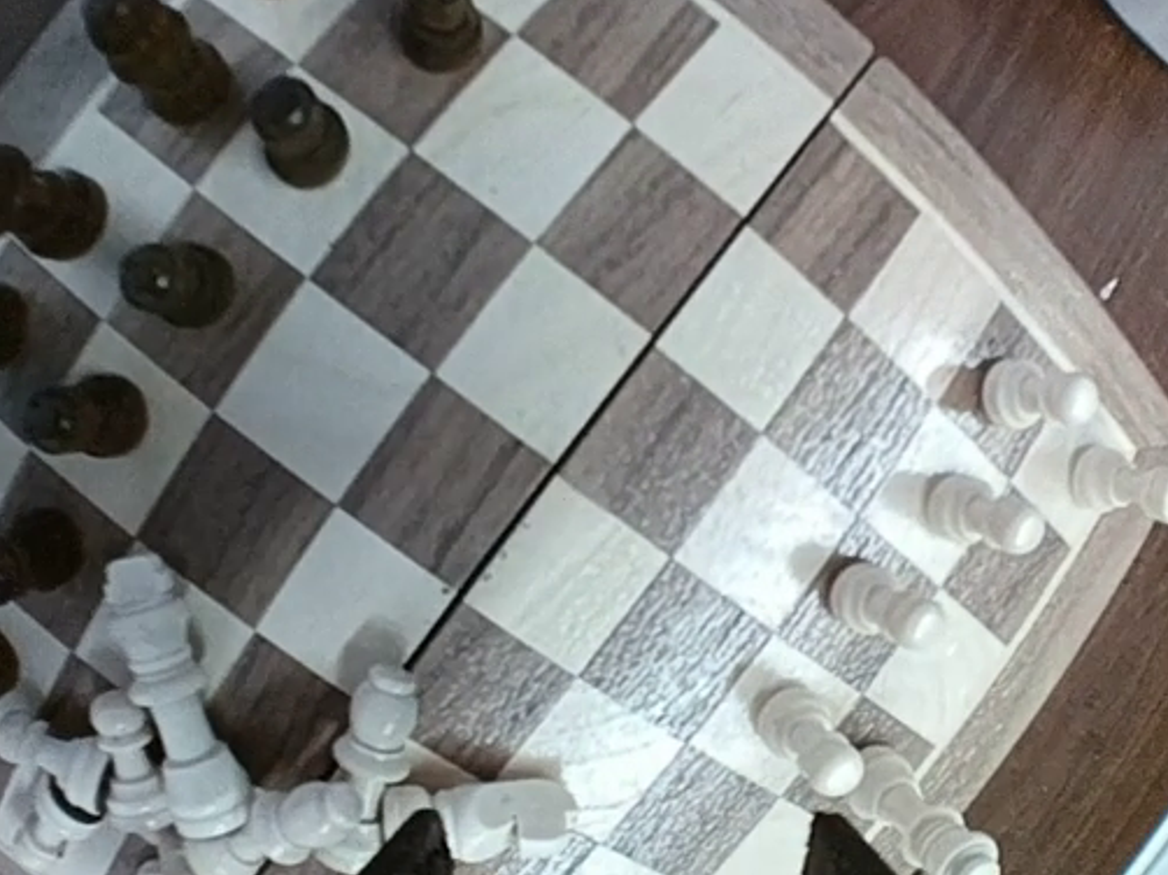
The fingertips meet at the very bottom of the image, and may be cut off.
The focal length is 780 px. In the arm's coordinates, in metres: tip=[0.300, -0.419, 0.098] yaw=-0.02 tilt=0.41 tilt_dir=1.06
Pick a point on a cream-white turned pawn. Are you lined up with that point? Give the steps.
Cream-white turned pawn: pixel (1027, 394)
Going straight down, the gripper lands at: (569, 691)
Offset right in the picture ~ 0.099 m
Offset up in the picture ~ 0.061 m
Picture right, in the arm's axes = (cos(yaw), sin(yaw)) = (cos(-0.02), sin(-0.02)) = (1.000, -0.020)
Picture up, in the arm's axes = (-sin(yaw), cos(yaw)) = (0.020, 1.000)
Move = offset right * picture right + offset up * picture up = 0.099 * (1.000, -0.020) + 0.061 * (0.020, 1.000) = (0.100, 0.059) m
Goal = tip + move = (0.300, -0.419) + (0.100, 0.059) = (0.400, -0.360) m
Distance to move = sqrt(0.100**2 + 0.059**2) = 0.116 m
Lined up (within 0.02 m)? 0.116 >= 0.02, so no
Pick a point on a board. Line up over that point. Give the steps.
Board: pixel (557, 399)
Going straight down, the gripper lands at: (569, 691)
Offset right in the picture ~ -0.002 m
Offset up in the picture ~ 0.059 m
Picture right, in the arm's axes = (cos(yaw), sin(yaw)) = (cos(-0.02), sin(-0.02)) = (1.000, -0.020)
Picture up, in the arm's axes = (-sin(yaw), cos(yaw)) = (0.020, 1.000)
Move = offset right * picture right + offset up * picture up = -0.002 * (1.000, -0.020) + 0.059 * (0.020, 1.000) = (-0.001, 0.059) m
Goal = tip + move = (0.300, -0.419) + (-0.001, 0.059) = (0.299, -0.360) m
Distance to move = sqrt((-0.001)**2 + 0.059**2) = 0.059 m
Lined up before the move (within 0.02 m)? 0.059 >= 0.02, so no
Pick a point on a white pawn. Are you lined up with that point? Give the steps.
White pawn: pixel (794, 724)
Going straight down, the gripper lands at: (569, 691)
Offset right in the picture ~ 0.045 m
Offset up in the picture ~ -0.008 m
Picture right, in the arm's axes = (cos(yaw), sin(yaw)) = (cos(-0.02), sin(-0.02)) = (1.000, -0.020)
Picture up, in the arm's axes = (-sin(yaw), cos(yaw)) = (0.020, 1.000)
Move = offset right * picture right + offset up * picture up = 0.045 * (1.000, -0.020) + (-0.008) * (0.020, 1.000) = (0.045, -0.009) m
Goal = tip + move = (0.300, -0.419) + (0.045, -0.009) = (0.345, -0.428) m
Distance to move = sqrt(0.045**2 + (-0.009)**2) = 0.046 m
Lined up (within 0.02 m)? 0.046 >= 0.02, so no
